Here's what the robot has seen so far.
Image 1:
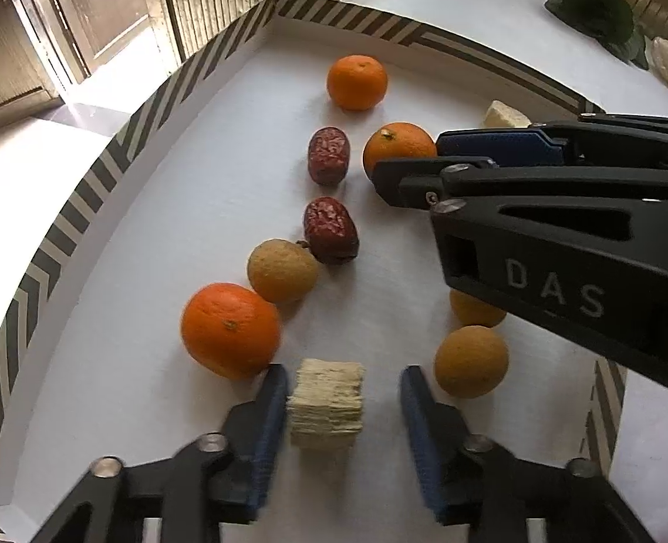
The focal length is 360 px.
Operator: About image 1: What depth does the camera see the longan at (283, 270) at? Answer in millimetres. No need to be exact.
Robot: ~124 millimetres
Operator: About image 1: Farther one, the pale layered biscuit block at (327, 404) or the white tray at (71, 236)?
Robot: the white tray
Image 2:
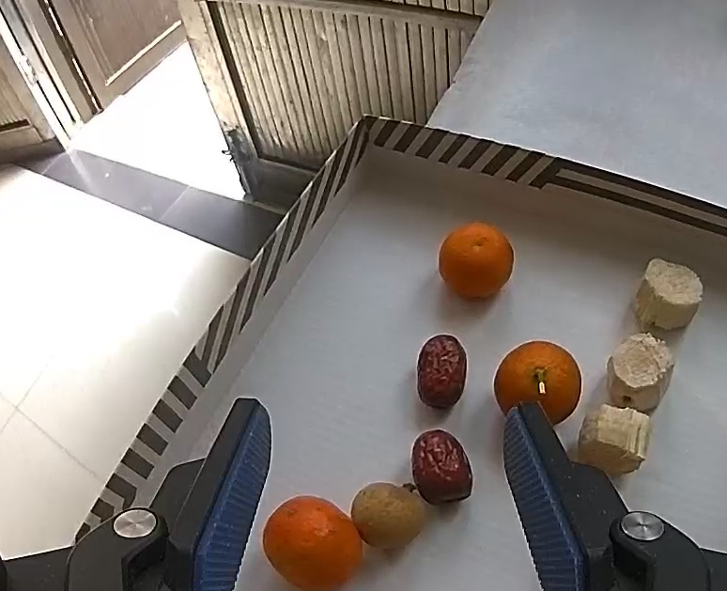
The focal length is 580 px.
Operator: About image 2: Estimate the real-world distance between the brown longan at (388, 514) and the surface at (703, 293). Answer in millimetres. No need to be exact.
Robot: ~171 millimetres
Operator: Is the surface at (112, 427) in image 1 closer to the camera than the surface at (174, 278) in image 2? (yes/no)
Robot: yes
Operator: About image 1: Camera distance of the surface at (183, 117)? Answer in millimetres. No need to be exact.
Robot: ~163 millimetres
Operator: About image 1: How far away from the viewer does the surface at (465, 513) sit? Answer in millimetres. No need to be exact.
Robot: ~62 millimetres
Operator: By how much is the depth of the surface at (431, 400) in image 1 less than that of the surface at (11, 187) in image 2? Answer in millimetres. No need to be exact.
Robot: 1527 millimetres
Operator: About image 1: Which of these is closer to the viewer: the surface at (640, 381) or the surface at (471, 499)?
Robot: the surface at (471, 499)
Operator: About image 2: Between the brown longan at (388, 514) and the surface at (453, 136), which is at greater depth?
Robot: the surface at (453, 136)
